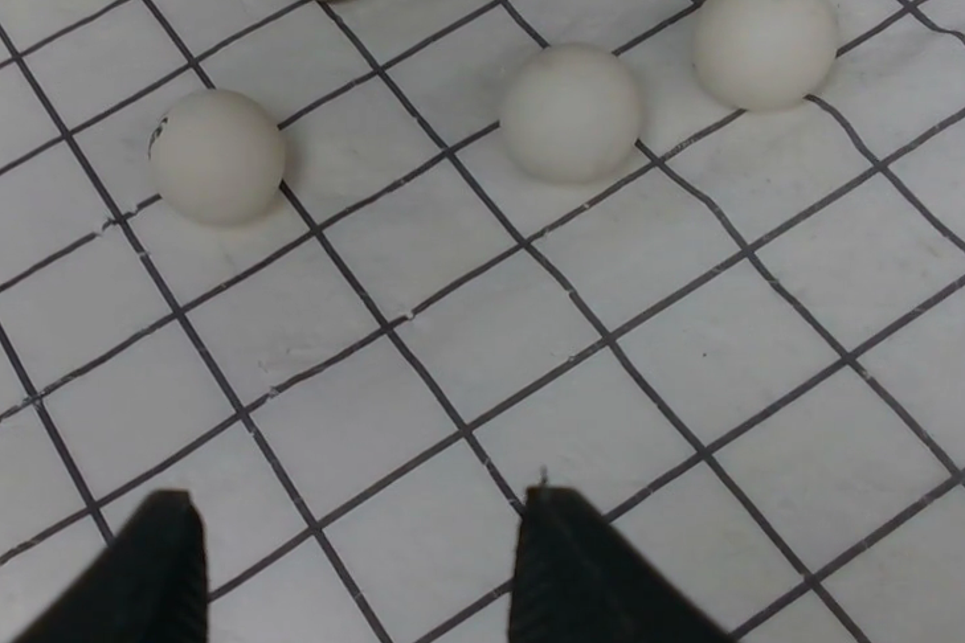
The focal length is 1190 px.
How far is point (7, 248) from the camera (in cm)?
36.8
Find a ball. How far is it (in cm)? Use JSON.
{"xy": [764, 48], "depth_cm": 33.9}
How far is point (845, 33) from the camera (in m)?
0.370
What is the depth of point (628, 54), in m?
0.375
